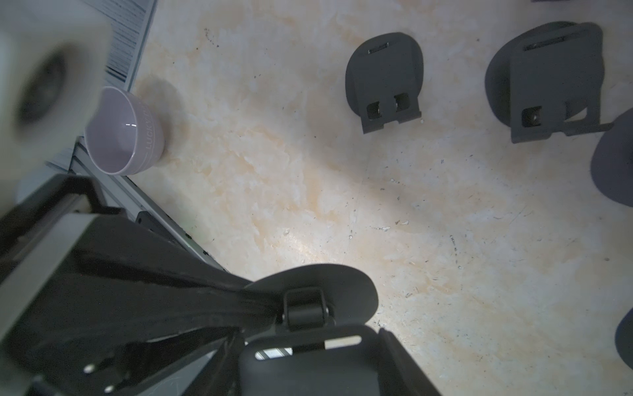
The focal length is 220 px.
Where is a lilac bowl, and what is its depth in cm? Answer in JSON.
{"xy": [123, 133], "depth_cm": 35.5}
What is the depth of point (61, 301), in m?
0.061
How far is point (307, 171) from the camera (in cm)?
28.9
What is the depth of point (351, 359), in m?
0.087
